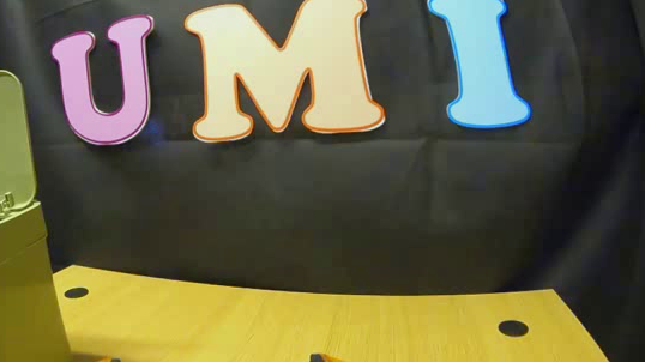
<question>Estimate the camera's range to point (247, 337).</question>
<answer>56.8 centimetres</answer>
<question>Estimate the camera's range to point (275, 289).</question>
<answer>76.9 centimetres</answer>
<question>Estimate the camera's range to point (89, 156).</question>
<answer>76.0 centimetres</answer>
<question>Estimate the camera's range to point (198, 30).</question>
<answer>70.0 centimetres</answer>
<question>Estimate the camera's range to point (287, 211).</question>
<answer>74.4 centimetres</answer>
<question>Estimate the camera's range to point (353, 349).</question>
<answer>54.7 centimetres</answer>
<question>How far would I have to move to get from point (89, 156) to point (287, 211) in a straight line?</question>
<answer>48.5 centimetres</answer>
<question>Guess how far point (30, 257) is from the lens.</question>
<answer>33.6 centimetres</answer>
